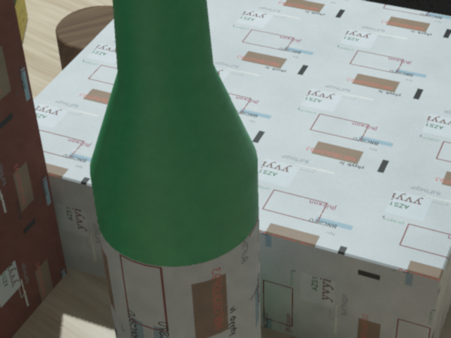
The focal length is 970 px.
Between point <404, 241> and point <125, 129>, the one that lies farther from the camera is point <404, 241>.
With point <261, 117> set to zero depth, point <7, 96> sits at -8.0 cm.
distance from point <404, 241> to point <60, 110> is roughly 19.2 cm
